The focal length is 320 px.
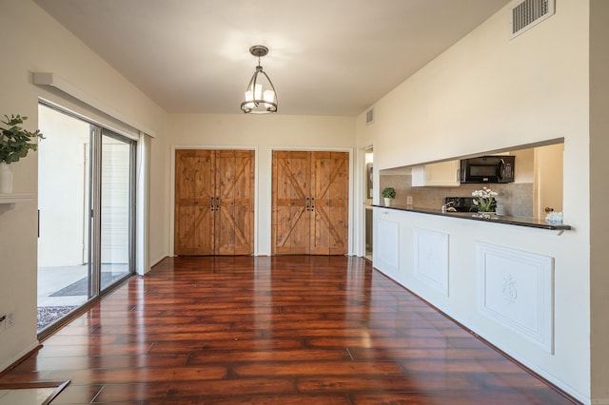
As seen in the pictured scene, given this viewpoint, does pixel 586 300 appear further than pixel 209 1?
No

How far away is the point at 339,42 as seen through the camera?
3.11 meters

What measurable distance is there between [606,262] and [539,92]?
1168mm

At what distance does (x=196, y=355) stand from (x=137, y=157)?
3451mm

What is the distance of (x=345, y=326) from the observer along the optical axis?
2902mm

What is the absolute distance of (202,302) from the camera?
353 cm

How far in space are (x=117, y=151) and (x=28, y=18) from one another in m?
2.04

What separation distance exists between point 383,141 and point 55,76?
4.03m

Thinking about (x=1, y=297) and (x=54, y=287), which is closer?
(x=1, y=297)

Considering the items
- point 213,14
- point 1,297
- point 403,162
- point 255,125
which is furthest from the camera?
point 255,125

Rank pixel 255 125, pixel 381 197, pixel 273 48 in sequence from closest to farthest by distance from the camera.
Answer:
pixel 273 48, pixel 381 197, pixel 255 125

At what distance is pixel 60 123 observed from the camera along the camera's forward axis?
294cm

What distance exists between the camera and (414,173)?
4785 millimetres

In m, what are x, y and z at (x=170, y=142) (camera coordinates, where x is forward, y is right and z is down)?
(6.01, -2.54, -1.15)

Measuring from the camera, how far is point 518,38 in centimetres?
237

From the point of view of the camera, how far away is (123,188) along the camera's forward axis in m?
4.51

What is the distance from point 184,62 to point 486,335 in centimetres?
408

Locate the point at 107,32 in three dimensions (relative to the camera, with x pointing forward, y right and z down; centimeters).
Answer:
(294, -184, -158)

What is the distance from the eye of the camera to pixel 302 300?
3592mm

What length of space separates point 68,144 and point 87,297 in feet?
5.45

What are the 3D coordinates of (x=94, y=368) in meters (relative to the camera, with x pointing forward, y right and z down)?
(2.20, -1.46, 1.16)

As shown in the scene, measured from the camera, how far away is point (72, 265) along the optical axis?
10.7 feet

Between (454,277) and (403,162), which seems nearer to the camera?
(454,277)
